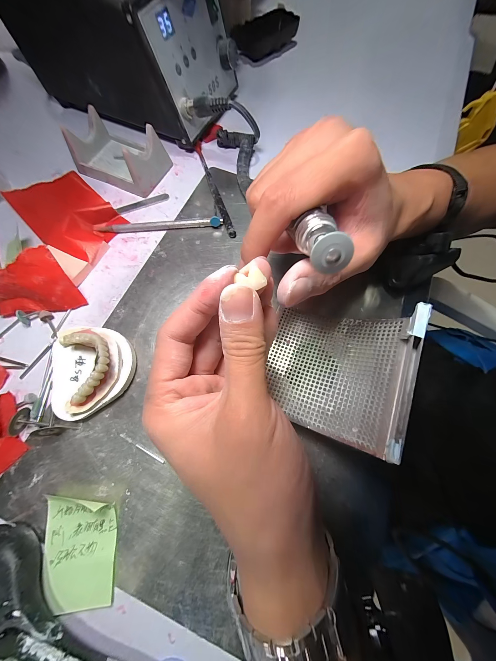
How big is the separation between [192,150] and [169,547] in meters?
0.417

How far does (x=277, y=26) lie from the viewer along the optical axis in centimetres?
38.3

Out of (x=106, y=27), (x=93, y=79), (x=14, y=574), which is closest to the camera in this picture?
(x=14, y=574)

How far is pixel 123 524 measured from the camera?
0.167 metres

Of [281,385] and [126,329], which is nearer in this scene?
[281,385]

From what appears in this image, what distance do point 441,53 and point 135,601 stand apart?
3.914ft

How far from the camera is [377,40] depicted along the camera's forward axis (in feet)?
1.675

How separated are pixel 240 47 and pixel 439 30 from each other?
0.601 m

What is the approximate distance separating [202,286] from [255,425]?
0.204 ft

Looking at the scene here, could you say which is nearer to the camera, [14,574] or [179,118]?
[14,574]

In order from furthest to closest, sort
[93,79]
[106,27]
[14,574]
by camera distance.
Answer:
[93,79] > [106,27] > [14,574]

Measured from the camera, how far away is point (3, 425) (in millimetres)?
185

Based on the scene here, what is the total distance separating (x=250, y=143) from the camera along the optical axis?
277mm

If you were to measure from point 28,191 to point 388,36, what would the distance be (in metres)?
0.815

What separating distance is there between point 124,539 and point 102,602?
34 millimetres

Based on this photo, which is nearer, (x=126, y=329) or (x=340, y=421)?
(x=340, y=421)

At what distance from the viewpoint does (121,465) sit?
7.08 inches

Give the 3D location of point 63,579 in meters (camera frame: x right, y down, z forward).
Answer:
(-0.128, 0.173, 0.155)

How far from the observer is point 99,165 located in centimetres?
27.7

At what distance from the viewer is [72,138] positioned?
252mm

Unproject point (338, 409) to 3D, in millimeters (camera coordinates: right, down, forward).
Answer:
(66, 58, 164)

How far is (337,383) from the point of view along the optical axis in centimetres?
17.4

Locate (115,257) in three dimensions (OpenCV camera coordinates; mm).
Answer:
(-144, -79, 243)
